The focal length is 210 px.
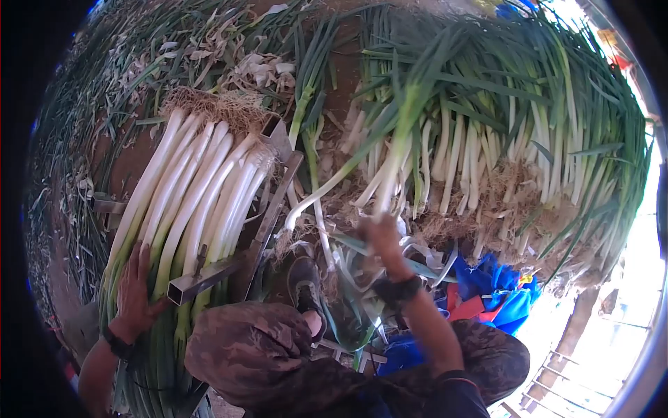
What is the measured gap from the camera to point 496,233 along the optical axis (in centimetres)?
61.0

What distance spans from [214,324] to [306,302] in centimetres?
39.6

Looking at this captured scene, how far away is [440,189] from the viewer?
2.041 ft

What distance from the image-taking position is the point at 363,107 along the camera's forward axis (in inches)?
25.97

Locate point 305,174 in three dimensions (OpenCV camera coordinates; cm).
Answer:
(-13.4, -11.9, 64.6)

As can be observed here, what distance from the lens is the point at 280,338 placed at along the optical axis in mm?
257

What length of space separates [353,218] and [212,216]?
1.190 ft

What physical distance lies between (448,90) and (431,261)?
0.586m

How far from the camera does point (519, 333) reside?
85.9cm

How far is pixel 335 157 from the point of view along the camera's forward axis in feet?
2.194

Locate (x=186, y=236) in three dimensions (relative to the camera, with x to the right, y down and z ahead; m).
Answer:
(-0.305, 0.045, 0.315)

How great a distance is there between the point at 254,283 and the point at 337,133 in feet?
1.852

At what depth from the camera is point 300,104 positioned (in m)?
0.608

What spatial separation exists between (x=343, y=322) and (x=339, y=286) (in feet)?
0.433

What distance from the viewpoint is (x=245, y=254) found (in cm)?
44.4

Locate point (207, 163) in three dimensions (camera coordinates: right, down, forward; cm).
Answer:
(-27.2, -9.5, 33.8)

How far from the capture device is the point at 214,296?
13.33 inches

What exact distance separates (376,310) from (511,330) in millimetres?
700
